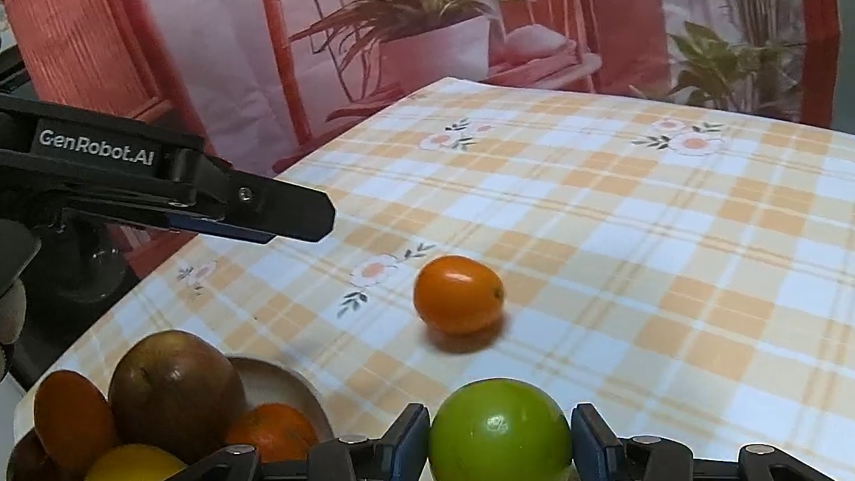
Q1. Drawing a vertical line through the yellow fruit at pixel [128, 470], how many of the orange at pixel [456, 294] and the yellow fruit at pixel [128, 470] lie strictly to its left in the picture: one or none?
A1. None.

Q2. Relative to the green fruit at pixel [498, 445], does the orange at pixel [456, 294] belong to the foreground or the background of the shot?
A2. The background.

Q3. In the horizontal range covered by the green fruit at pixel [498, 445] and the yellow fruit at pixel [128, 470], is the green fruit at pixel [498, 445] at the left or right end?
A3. Right.

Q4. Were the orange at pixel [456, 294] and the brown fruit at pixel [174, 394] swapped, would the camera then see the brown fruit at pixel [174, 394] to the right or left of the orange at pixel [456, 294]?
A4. Right.

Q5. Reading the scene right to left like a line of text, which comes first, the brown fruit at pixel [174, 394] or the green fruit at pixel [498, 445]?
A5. The green fruit.

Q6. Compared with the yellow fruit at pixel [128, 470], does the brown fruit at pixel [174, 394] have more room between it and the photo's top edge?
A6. No.

